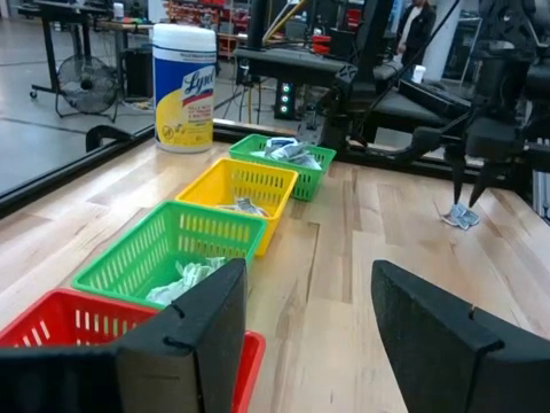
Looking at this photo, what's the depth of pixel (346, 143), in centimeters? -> 76.2 centimeters.
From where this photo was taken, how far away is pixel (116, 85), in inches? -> 127.3 inches.
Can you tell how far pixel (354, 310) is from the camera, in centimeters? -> 37.9 centimeters.
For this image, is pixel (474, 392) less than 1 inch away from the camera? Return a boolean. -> False
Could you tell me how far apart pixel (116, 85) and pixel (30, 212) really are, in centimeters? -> 314.6 centimeters.
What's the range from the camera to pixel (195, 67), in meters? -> 0.666 meters.
